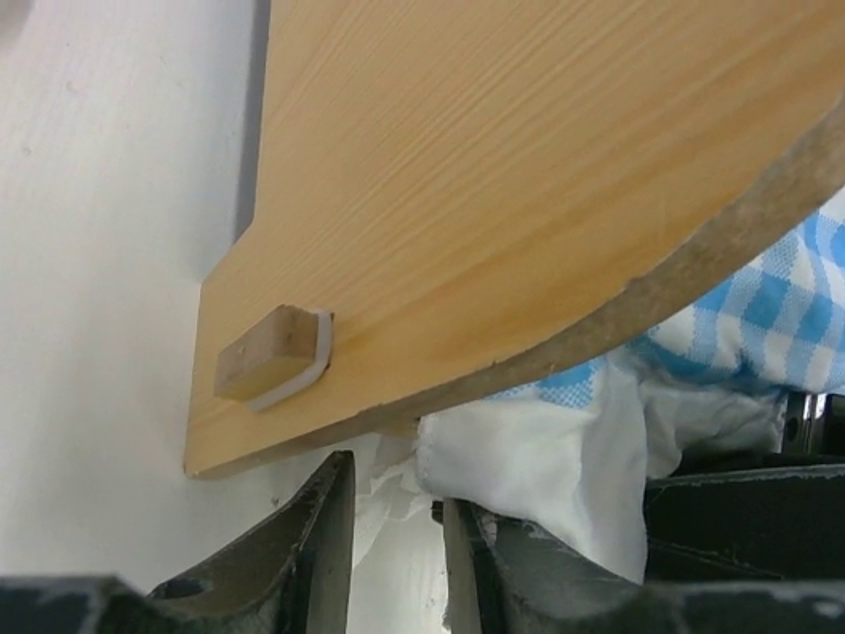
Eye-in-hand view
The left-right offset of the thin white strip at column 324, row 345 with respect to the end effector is 0.012 metres to the left.
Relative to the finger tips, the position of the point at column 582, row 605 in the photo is lower.
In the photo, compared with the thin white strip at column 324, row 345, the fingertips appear lower.
